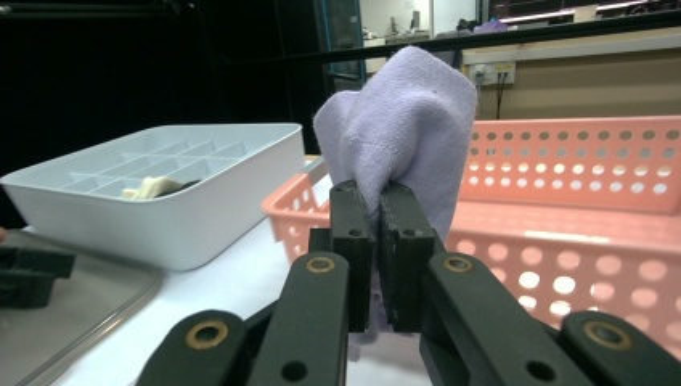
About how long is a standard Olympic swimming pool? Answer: An Olympic swimming pool is 50 metres long.
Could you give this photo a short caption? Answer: A black robotic gripper holds up a lilac cloth near a pink basket and a white divided box.
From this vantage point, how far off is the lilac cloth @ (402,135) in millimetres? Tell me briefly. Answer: The lilac cloth @ (402,135) sits 99 millimeters from the camera.
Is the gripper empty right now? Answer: No, it's holding something.
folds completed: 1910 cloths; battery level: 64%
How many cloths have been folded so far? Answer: 1910 cloths
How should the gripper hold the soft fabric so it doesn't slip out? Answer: Pinch it firmly through several folds.
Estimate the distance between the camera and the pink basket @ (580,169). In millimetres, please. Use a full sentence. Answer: Looking through the camera, the pink basket @ (580,169) is about 316 millimeters away.
